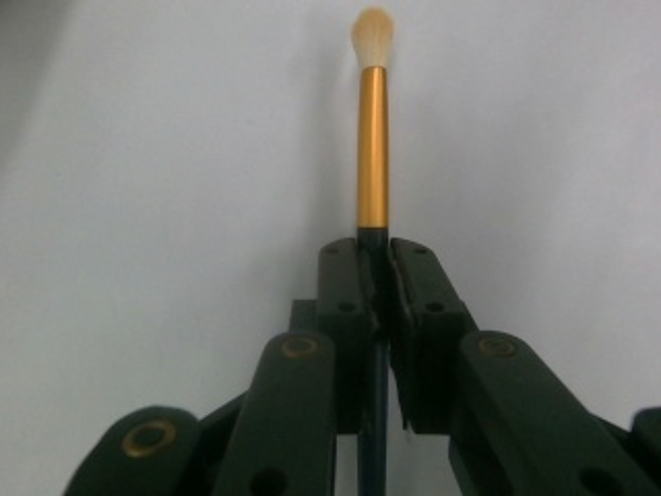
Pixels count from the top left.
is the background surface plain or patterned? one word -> Plain
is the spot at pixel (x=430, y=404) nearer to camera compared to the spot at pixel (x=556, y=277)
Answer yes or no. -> yes
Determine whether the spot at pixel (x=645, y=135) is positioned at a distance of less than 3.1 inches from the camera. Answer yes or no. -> no
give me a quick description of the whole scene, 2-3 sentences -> A black two-jaw gripper is holding a brush by its dark handle. The brush has a gold-coloured ferrule and soft cream bristles pointing away from the gripper. Behind it is a plain whitish-grey surface with soft shadows and no other objects in view.
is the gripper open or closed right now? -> Closed on an object
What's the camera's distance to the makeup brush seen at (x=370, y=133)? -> Judging by eye, the makeup brush seen at (x=370, y=133) is 3.4 inches from the camera.
